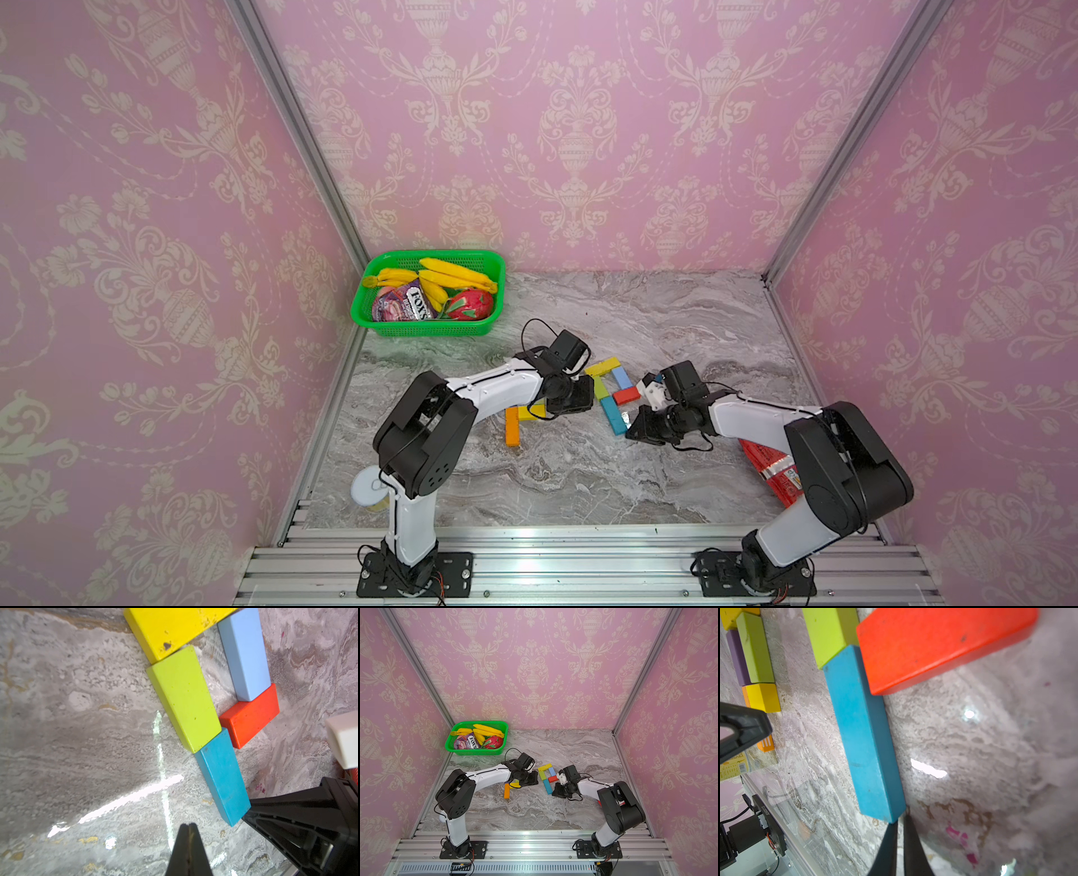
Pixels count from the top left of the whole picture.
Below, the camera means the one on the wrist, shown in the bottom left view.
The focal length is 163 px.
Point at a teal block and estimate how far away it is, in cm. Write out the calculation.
Location: (221, 777)
Edge pixels: (207, 786), (240, 771)
Apparent size = √((240 − 207)² + (786 − 771)²) = 36 px
Real size ≈ 3.1 cm
Distance from the camera = focal length × real size ÷ apparent size = 163 × 3.1 ÷ 36 = 14.0 cm
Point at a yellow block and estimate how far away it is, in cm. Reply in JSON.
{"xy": [179, 621], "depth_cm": 9.3}
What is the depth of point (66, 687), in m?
0.085
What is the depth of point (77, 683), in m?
0.087
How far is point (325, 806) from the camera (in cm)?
14.8
